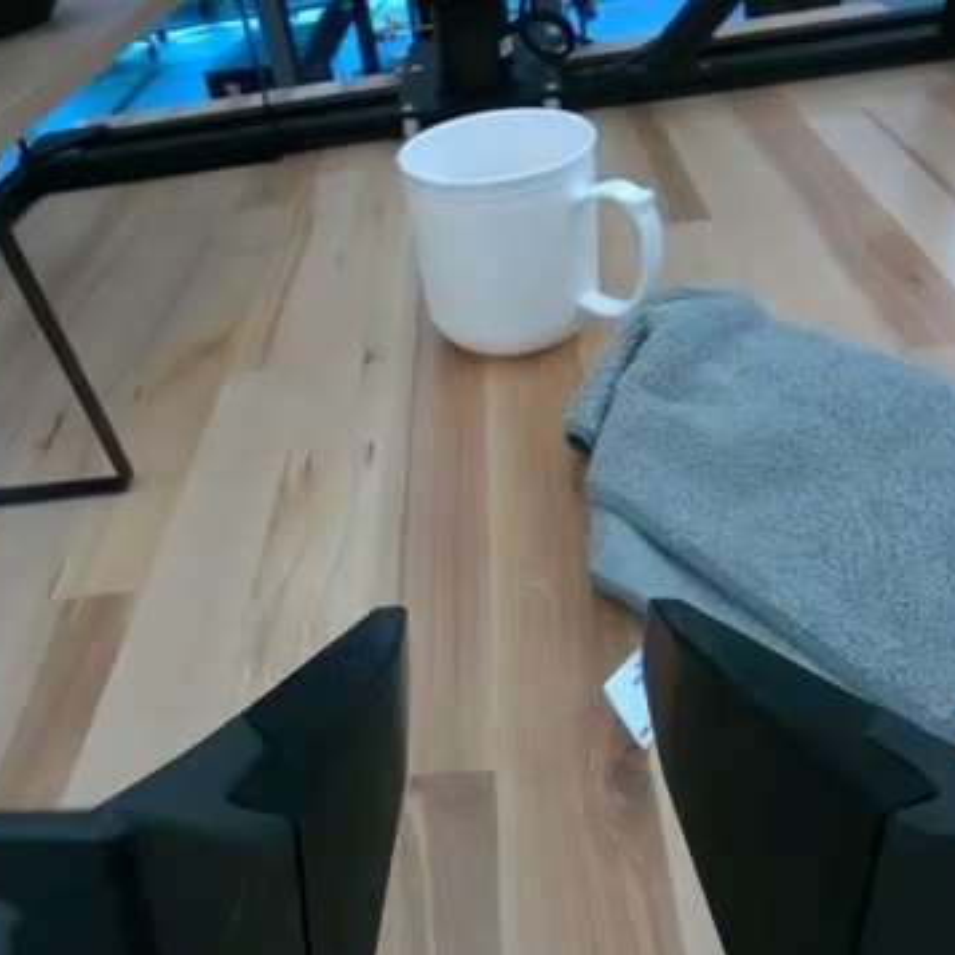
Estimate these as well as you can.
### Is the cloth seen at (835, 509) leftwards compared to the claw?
Nope

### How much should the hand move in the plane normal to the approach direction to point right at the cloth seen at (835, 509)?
4.8 in to the right; 2.0 in down

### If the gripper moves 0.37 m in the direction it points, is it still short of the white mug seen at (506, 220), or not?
Nope

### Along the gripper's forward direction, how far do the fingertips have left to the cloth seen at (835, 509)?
6.9 in

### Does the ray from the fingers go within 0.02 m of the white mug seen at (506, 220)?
Nope

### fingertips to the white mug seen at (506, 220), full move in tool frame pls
0.6 in to the right; 1.5 in up; 10.9 in forward

